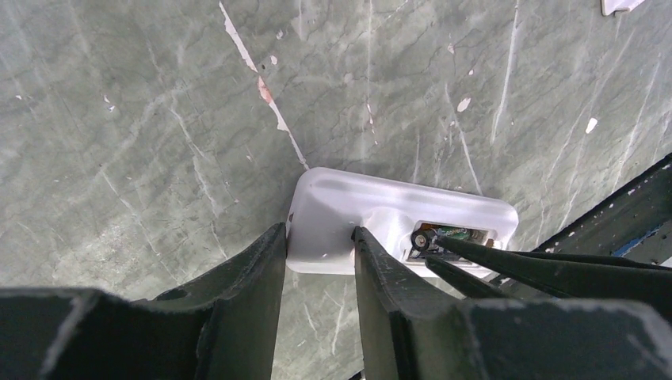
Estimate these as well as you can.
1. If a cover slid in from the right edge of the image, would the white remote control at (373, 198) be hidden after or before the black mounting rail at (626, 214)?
after
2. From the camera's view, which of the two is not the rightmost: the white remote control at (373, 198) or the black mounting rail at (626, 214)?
the white remote control
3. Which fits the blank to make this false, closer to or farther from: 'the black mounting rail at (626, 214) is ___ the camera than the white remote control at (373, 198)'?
closer to
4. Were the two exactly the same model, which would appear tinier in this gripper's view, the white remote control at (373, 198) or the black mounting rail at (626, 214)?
the black mounting rail
